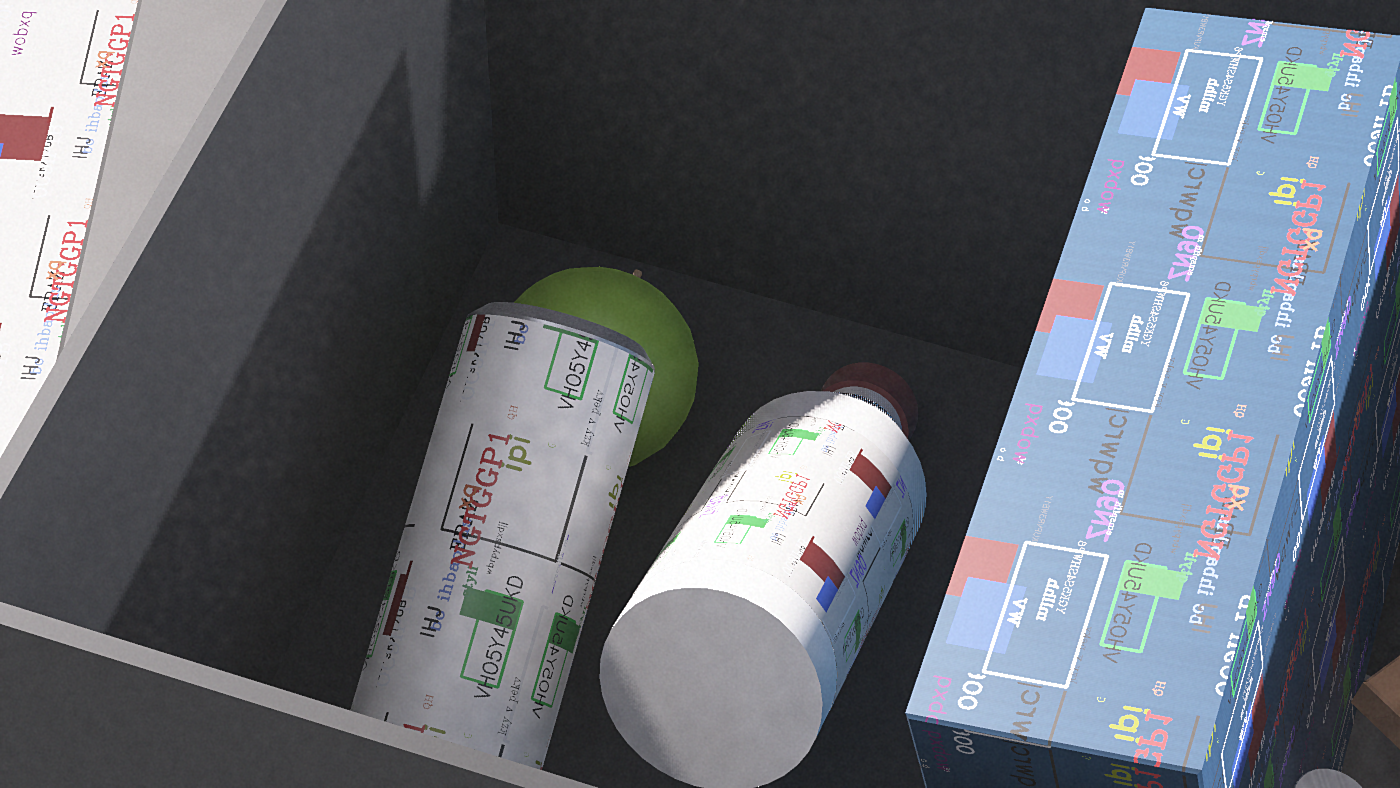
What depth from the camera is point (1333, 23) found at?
2.670ft

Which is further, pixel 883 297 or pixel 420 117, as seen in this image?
pixel 883 297

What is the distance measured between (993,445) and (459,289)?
17.0 cm

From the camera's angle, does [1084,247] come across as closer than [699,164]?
Yes

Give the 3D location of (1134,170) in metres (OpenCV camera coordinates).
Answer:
(0.103, -0.053, 0.753)

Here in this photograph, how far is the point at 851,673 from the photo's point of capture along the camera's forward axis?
90.5 cm

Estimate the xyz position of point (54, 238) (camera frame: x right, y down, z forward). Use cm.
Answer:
(-38.7, -9.3, 191.3)

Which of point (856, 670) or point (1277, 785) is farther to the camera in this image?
point (856, 670)

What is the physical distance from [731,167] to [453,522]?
0.16m

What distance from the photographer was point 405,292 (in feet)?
3.03

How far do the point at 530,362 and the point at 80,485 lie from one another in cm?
15.6

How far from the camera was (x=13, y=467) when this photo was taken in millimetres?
680

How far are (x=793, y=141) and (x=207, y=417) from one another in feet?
0.70

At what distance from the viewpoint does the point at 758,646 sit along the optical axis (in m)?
0.79

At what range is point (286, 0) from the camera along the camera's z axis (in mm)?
761

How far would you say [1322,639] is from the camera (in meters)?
0.78

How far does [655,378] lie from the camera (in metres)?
0.91
